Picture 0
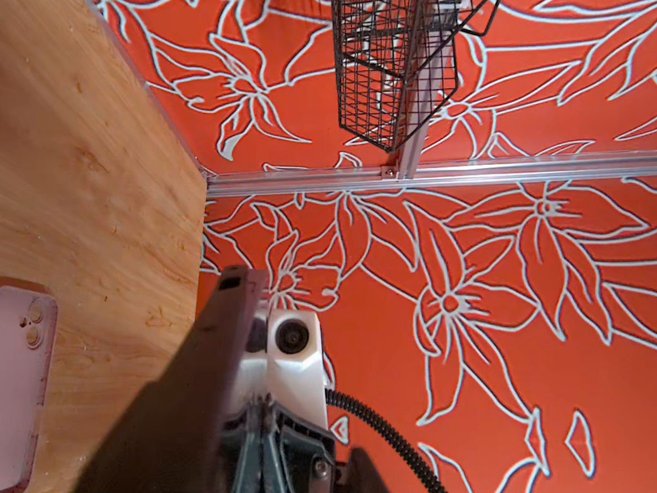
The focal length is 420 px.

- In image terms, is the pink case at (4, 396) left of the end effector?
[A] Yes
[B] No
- A
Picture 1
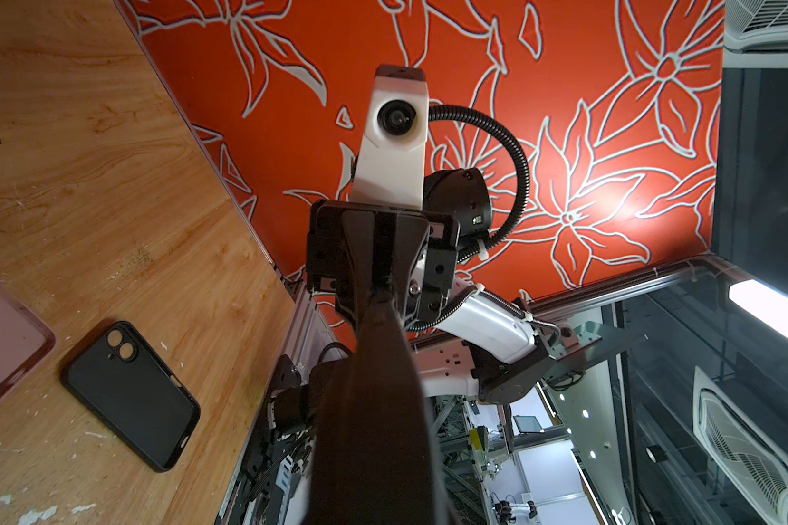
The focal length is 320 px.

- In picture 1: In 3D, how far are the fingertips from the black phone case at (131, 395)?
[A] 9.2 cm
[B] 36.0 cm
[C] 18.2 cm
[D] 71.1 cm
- B
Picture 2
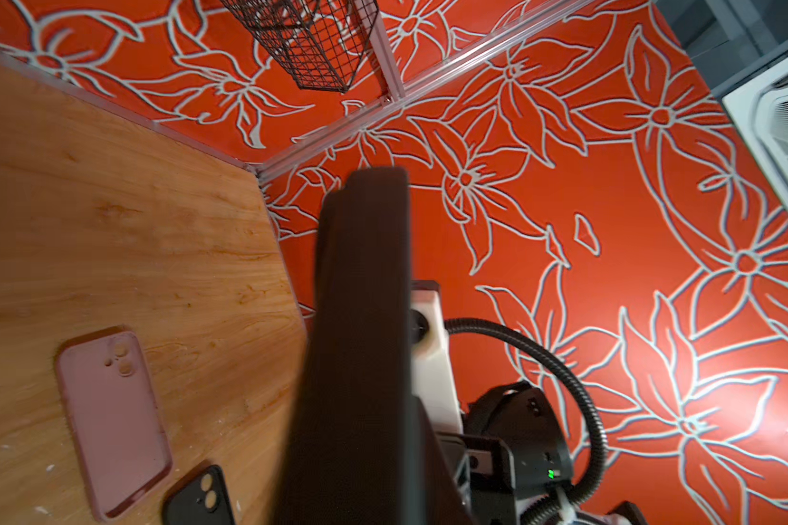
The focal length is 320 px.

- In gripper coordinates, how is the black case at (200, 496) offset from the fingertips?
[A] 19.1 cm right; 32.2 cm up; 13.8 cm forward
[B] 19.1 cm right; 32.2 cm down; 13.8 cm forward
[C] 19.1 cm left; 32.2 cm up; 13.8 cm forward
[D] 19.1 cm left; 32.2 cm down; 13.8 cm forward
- D
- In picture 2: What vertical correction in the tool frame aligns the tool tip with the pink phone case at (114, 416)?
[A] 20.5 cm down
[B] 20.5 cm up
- A
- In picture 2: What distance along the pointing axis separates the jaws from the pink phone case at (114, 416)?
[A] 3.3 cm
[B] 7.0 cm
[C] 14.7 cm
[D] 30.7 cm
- C
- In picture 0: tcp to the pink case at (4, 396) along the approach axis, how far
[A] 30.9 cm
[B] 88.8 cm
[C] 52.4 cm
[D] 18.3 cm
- D
